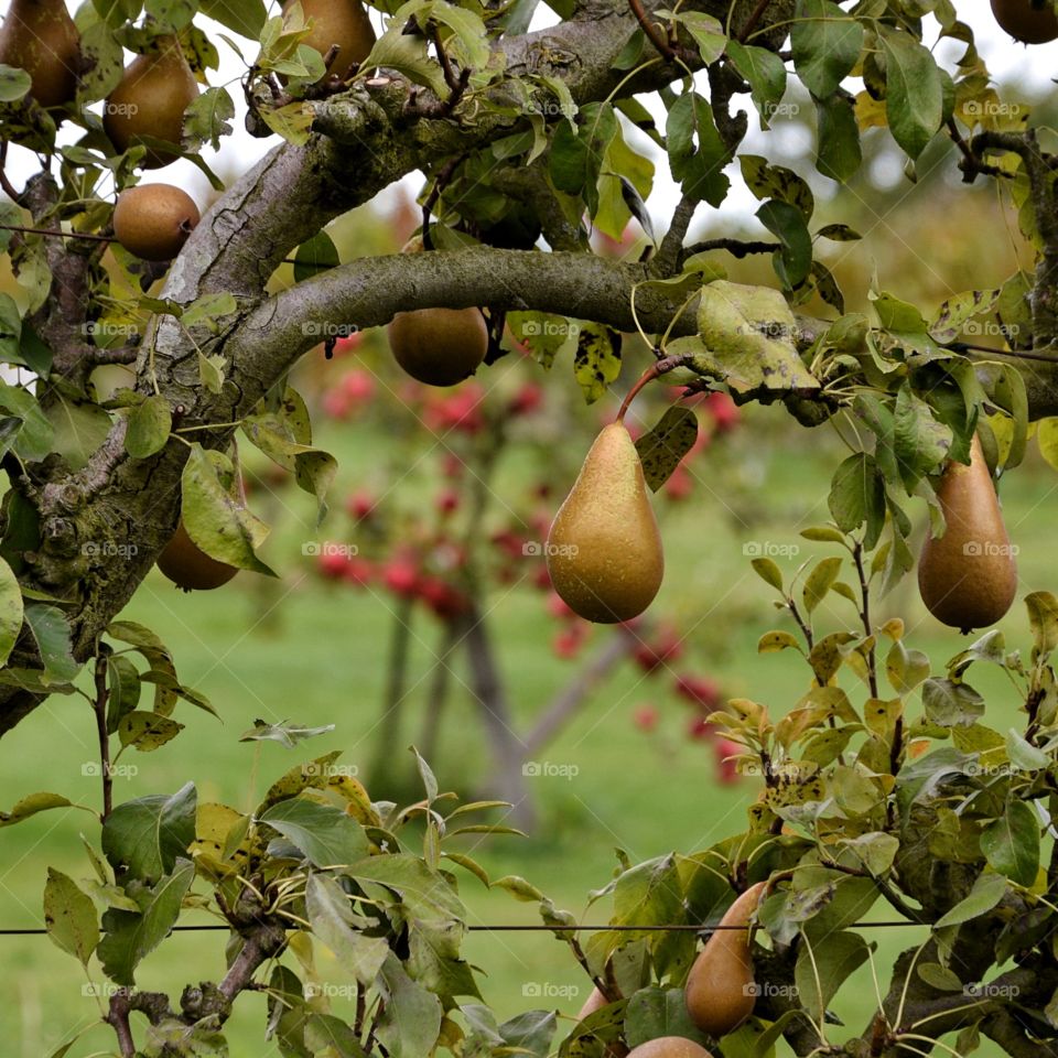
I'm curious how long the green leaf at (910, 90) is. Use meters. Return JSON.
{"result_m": 0.07}
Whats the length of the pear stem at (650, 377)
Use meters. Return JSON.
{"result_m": 0.05}
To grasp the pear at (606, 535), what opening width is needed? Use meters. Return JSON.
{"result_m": 0.06}
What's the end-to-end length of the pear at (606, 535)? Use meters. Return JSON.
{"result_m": 0.12}
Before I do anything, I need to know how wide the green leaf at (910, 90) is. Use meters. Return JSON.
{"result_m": 0.03}
